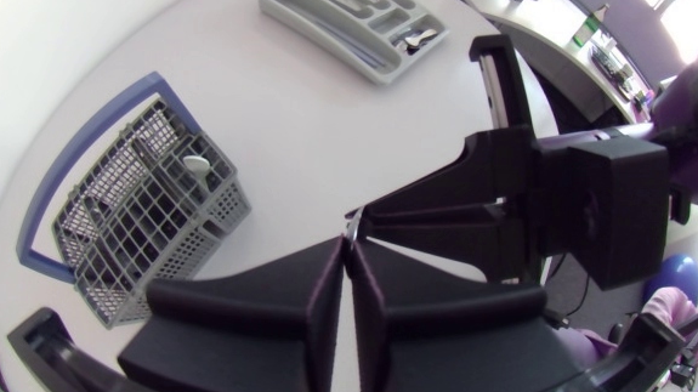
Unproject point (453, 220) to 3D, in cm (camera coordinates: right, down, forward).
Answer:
(5.3, 1.3, 13.4)

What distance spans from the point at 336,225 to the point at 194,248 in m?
0.181

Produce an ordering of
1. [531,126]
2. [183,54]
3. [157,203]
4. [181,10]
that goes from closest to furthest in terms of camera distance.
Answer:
[531,126]
[157,203]
[183,54]
[181,10]

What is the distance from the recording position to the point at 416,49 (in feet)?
1.561

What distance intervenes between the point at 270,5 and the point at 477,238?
0.551 meters

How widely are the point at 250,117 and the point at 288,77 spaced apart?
10.1 cm

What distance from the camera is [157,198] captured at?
0.213 meters

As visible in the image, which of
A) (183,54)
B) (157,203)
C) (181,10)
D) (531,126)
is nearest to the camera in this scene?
(531,126)

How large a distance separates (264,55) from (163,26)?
0.294 m

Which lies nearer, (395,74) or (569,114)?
(395,74)

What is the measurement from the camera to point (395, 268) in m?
0.065

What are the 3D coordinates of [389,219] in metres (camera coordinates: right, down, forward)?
(0.020, 0.012, 0.135)

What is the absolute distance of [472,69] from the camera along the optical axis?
520 millimetres

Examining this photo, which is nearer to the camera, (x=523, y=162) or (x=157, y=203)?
(x=523, y=162)

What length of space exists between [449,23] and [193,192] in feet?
2.270

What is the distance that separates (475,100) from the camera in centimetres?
48.6

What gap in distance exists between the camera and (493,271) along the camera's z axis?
11.0cm

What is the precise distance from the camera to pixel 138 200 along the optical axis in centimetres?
20.9

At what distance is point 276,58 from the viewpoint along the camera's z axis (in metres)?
0.436

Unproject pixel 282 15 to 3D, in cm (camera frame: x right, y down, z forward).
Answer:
(-13.1, -34.9, 44.0)

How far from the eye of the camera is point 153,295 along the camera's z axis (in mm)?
39

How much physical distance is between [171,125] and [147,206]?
0.292 feet

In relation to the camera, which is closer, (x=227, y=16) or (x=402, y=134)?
(x=402, y=134)
